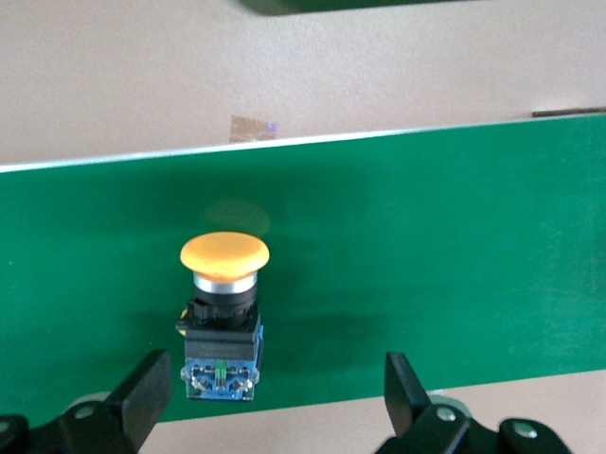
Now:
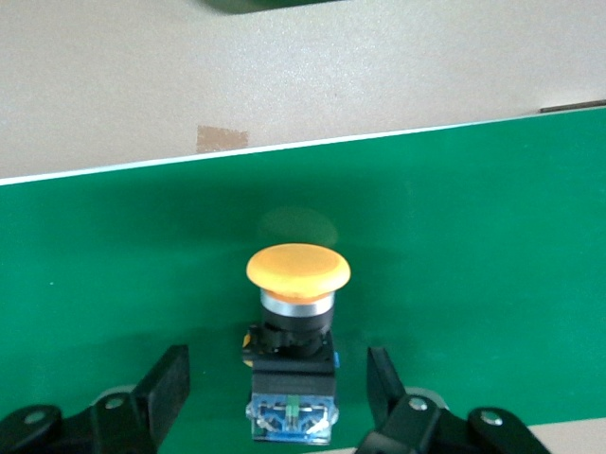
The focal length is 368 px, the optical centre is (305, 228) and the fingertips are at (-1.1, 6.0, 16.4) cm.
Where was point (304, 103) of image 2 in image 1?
[328, 99]
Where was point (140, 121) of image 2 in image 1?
[179, 110]
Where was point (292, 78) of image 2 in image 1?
[318, 76]
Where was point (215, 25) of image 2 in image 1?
[251, 25]
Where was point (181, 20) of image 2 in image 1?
[221, 19]
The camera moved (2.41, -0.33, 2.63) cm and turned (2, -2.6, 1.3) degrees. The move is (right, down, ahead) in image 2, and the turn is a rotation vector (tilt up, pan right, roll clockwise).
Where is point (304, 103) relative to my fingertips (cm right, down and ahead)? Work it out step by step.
Match in image 1: (328, 99)
Lens distortion: small
With the camera's turn undone = (328, 99) rotated by (-2, 2.6, -1.3) degrees = (342, 112)
Parallax in x = 342 - 304 = 38 px
Pixels from centre = 342 - 305 = 37 px
Depth = (focal length * move right - pixels from centre * move ahead) / parallax = (368 * 2.41 - 37 * 2.63) / 38 = (886.88 - 97.31) / 38 = 789.57 / 38 = 20.8 cm
Right of the camera = (x - centre x) * depth / focal length = (304 - 305) * 20.8 / 368 = -0.1 cm
Down from the camera = (y - centre y) * depth / focal length = (103 - 228) * 20.8 / 368 = -7.1 cm
From the fingertips = (right, down, depth) - fingertips = (-0.1, -7.1, 20.8) - (-1.1, 6.0, 16.4) = (1.0, -13.1, 4.4) cm
Would closing now pinch that exact spot? no
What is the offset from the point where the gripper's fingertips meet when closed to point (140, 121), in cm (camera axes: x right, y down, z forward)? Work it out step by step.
Match in image 1: (179, 110)
Lens distortion: small
With the camera's turn undone = (179, 110) rotated by (-2, 2.6, -1.3) degrees = (196, 128)
Parallax in x = 196 - 140 = 56 px
Pixels from centre = 196 - 305 = -109 px
Depth = (focal length * move right - pixels from centre * move ahead) / parallax = (368 * 2.41 - (-109) * 2.63) / 56 = (886.88 - (-286.67)) / 56 = 1173.55 / 56 = 21.0 cm
Right of the camera ≈ -9.5 cm
Down from the camera ≈ -6.2 cm
From the fingertips = (right, down, depth) - fingertips = (-9.5, -6.2, 21.0) - (-1.1, 6.0, 16.4) = (-8.4, -12.2, 4.6) cm
Would closing now pinch that exact spot? no
